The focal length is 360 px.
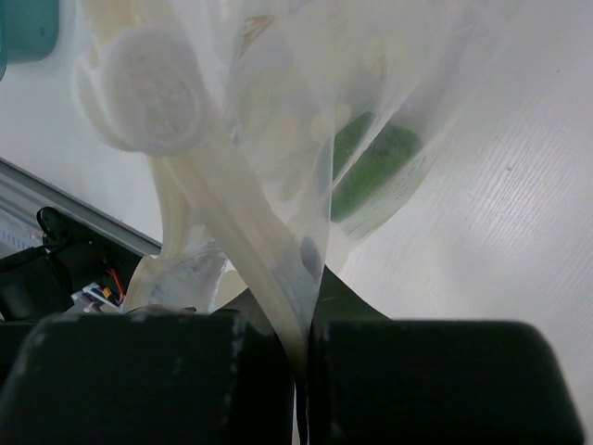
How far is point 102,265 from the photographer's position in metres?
0.494

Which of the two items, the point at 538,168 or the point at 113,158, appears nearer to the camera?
the point at 538,168

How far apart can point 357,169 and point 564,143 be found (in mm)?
170

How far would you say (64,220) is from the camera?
50.4 cm

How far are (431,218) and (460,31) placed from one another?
16.2 cm

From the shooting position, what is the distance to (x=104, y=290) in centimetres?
52.5

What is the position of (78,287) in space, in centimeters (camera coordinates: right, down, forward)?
(-28.5, 11.9, 46.0)

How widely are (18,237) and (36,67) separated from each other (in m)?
0.283

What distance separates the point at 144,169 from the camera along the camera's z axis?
448 millimetres

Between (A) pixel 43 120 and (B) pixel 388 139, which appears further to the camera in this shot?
(A) pixel 43 120

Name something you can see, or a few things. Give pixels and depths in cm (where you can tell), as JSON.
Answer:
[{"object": "thick whitish zipper", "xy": [243, 232]}, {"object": "desk", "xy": [519, 185], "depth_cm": 31.4}, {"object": "green vegetable", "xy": [371, 162], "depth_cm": 33.0}]

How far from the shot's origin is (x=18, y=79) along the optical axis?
48.1cm

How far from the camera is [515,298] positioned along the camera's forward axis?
1.121ft

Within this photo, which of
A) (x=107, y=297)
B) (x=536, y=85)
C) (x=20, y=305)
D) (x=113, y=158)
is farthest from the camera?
(x=107, y=297)

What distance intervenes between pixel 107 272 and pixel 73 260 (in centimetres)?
5.4

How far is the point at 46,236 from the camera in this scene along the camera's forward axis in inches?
20.19

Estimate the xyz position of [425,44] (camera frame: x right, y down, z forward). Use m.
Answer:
(0.108, -0.128, 0.309)

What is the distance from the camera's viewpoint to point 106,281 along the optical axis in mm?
518
